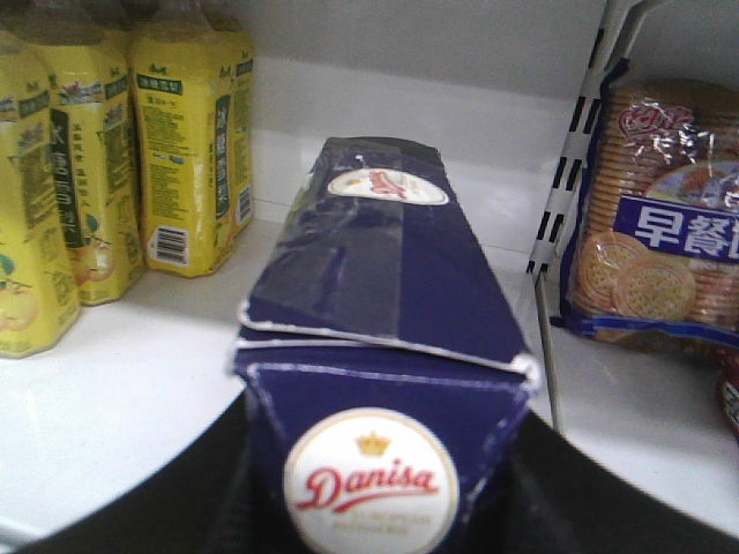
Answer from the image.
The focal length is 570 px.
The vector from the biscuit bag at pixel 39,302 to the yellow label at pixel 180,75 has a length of 6 in.
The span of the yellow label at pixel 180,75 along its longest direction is 7 in.
